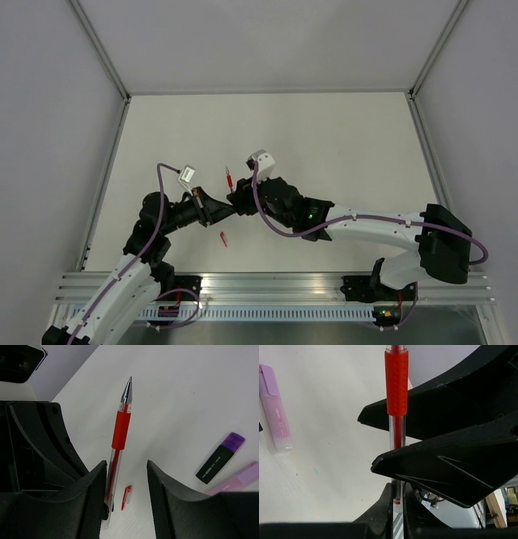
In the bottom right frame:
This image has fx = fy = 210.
What would a ruler say the pale pink marker @ (272, 408) is, lengthwise?
A. 8 centimetres
B. 17 centimetres
C. 11 centimetres
D. 5 centimetres
Answer: C
Estimate depth: the pale pink marker @ (272, 408).
A. 14 centimetres
B. 48 centimetres
C. 8 centimetres
D. 26 centimetres
Answer: D
